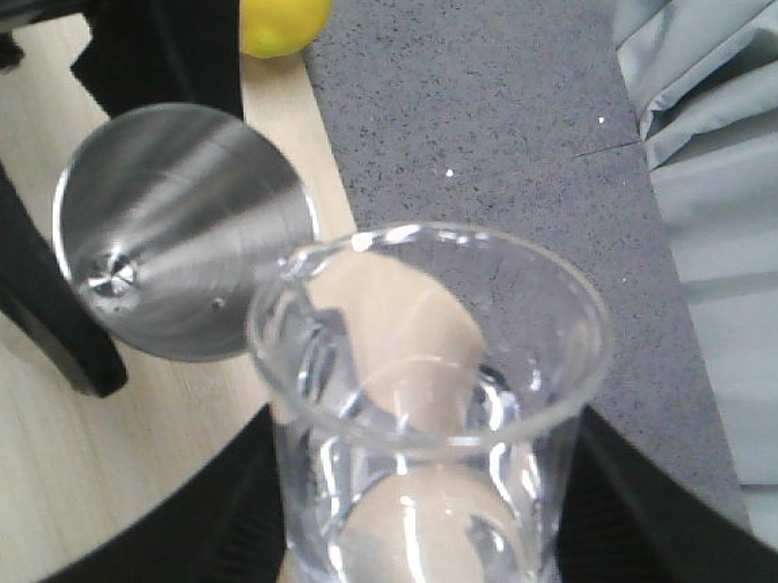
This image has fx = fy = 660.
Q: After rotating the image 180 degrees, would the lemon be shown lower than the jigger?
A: yes
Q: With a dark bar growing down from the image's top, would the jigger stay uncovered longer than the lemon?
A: yes
